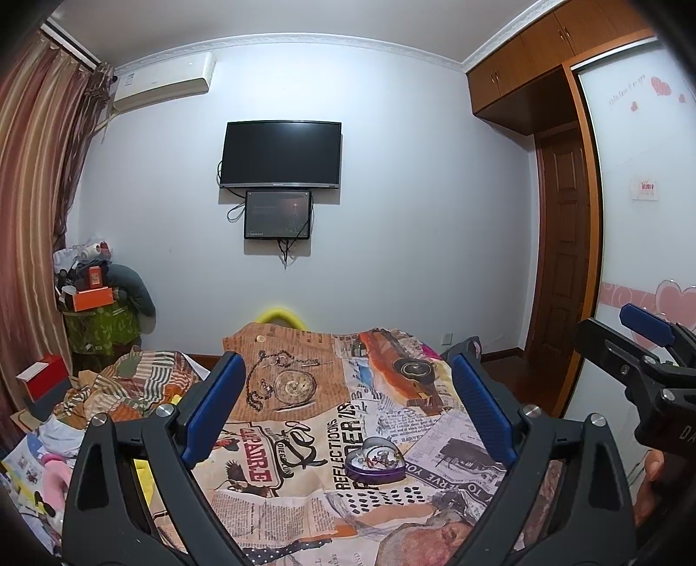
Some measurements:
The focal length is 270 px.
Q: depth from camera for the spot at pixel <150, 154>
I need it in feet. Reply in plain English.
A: Somewhere near 4.2 ft.
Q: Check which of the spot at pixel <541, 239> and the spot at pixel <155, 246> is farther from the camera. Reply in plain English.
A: Probably the spot at pixel <541, 239>.
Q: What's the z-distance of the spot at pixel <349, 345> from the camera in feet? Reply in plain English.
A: Looks like 3.4 ft.
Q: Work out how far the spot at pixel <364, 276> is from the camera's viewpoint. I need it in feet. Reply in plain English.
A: 5.6 ft.
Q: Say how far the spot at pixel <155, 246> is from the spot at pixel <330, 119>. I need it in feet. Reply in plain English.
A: It comes to 4.6 ft.
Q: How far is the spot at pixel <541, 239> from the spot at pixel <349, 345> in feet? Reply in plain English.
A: Around 6.2 ft.
